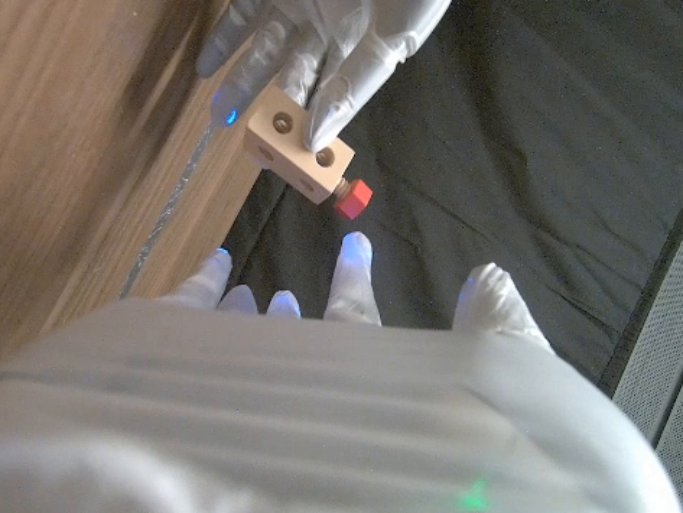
Query: How far should the jaws open to grab the red-headed screw in cm? Roughly is fine. Write numbers in words.
Result: two centimetres
Query: If I'm looking through this camera, how far away is the red-headed screw in cm? Roughly is fine. Write numbers in words.
Result: nineteen centimetres
